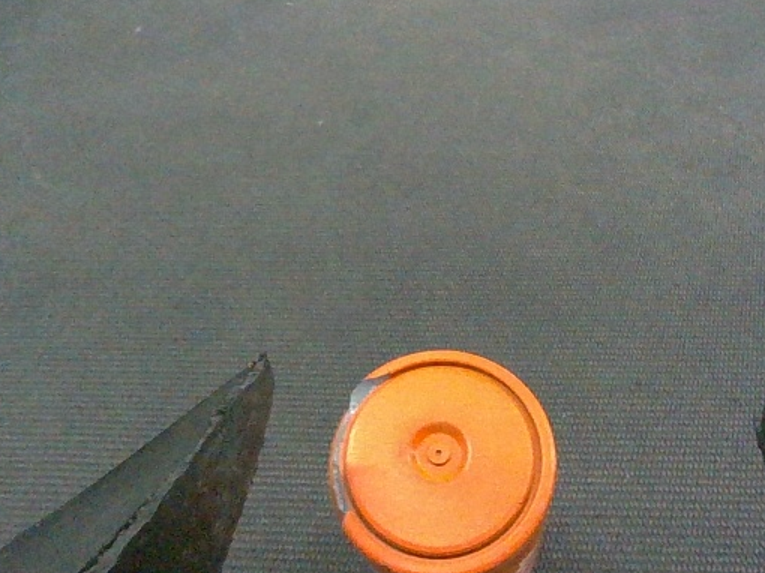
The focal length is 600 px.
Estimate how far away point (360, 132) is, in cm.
32.7
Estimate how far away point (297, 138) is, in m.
0.326
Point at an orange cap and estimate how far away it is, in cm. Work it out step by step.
Location: (444, 453)
Edge pixels: (335, 465), (555, 465)
Apparent size = 555 - 335 = 220 px
Actual size ~ 4.2 cm
Depth = focal length * actual size / apparent size = 600 * 4.2 / 220 = 11.5 cm
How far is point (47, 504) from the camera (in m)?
0.196
